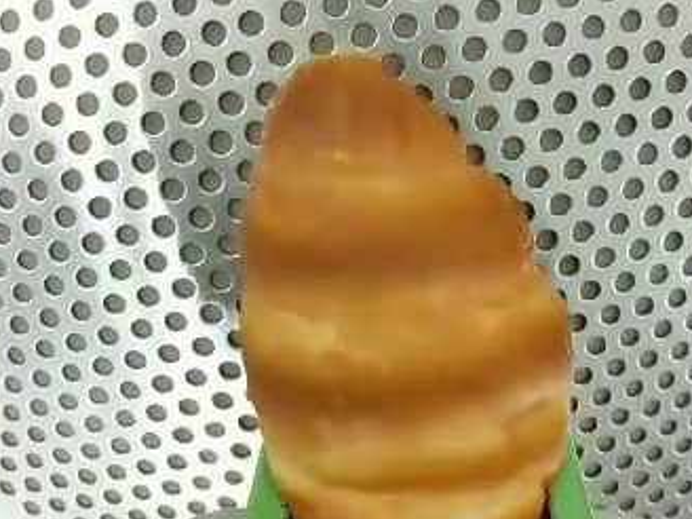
[request] Given the bread seen at 406,361 and point 410,9, return the one closer to the camera.
1: point 410,9 2: the bread seen at 406,361
[reply] 2
[request] Give an estimate of the distance between the bread seen at 406,361 and the tray seen at 60,148.
1: 4.9 inches 2: 3.4 inches
[reply] 2
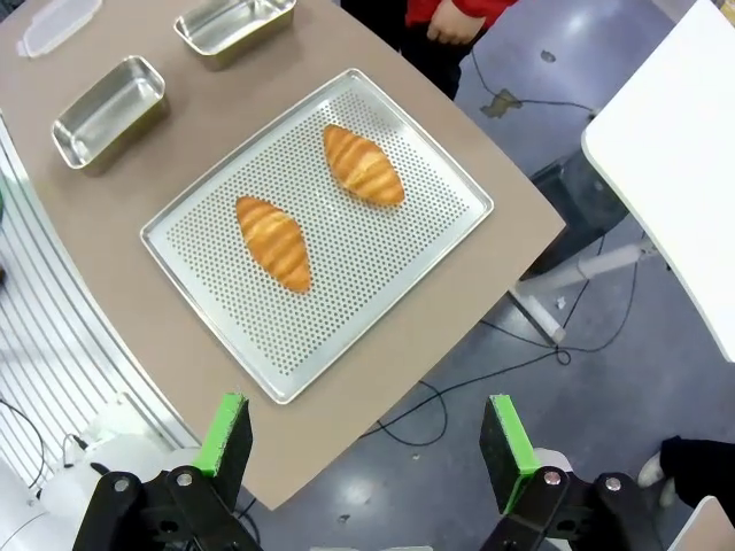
[request] Given the tray seen at 414,270 and point 598,76, return the one closer to the camera.
1: the tray seen at 414,270 2: point 598,76
[reply] 1
[request] Give an estimate of the distance between the tray seen at 414,270 and point 520,372.
1: 71.5 inches 2: 116.0 inches 3: 44.1 inches 4: 188.1 inches
[reply] 3
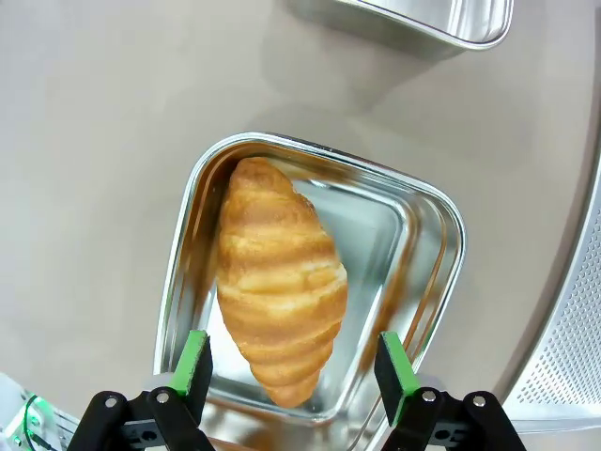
[request] Given the steel airtight container seen at 380,226 and the bread seen at 280,311, return the one closer to the camera.
1: the bread 2: the steel airtight container
[reply] 1
[request] Give an estimate of the distance between the steel airtight container seen at 380,226 and point 369,199.
[reply] 0.7 inches
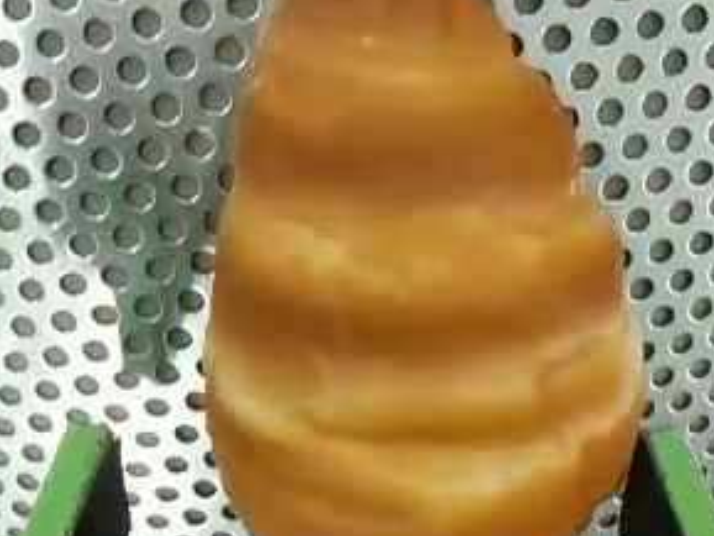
[request] Given point 344,285 and point 705,65, return the one closer to the camera.
1: point 705,65 2: point 344,285
[reply] 2
[request] Give an estimate of the distance between point 705,65 and point 6,460.
1: 6.0 inches 2: 1.7 inches 3: 3.2 inches
[reply] 1
